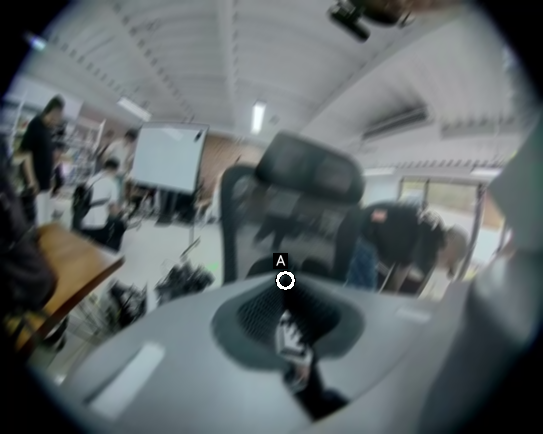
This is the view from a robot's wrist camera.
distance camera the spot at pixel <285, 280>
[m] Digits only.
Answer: 0.099
